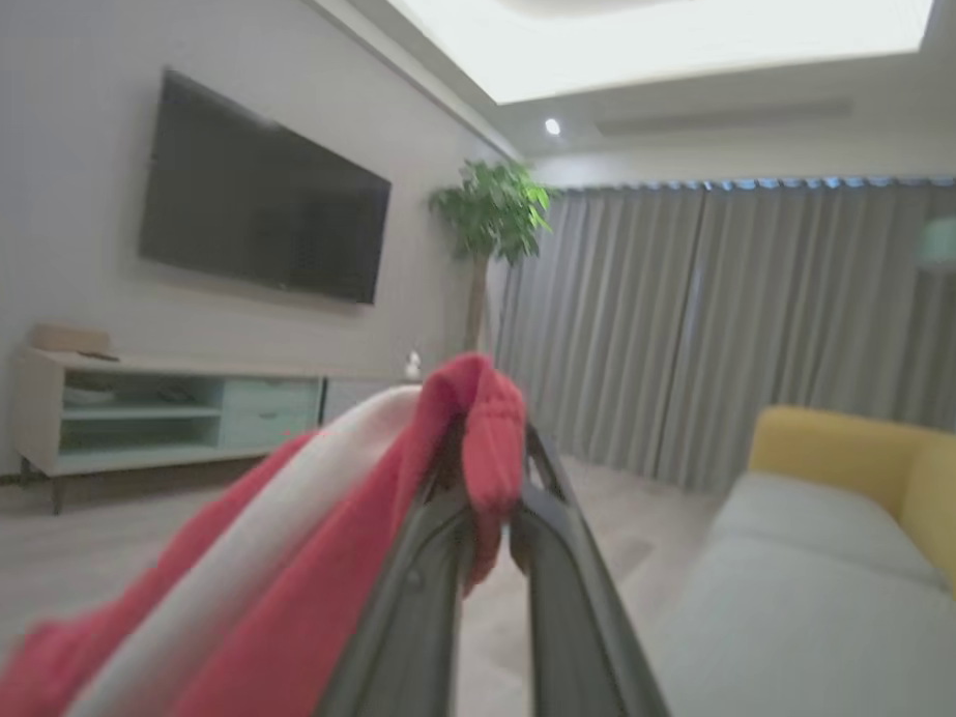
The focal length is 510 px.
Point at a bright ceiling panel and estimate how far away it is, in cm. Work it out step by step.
Pixel: (656, 21)
Edge pixels: (426, 37), (923, 37)
Span in the image = 923 - 426 = 497 px
Physical span ≈ 225.7 cm
Depth = focal length * physical span / span in the image = 510 * 225.7 / 497 = 231.6 cm
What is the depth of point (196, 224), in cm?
203.5
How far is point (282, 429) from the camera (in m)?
2.23
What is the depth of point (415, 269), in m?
3.24
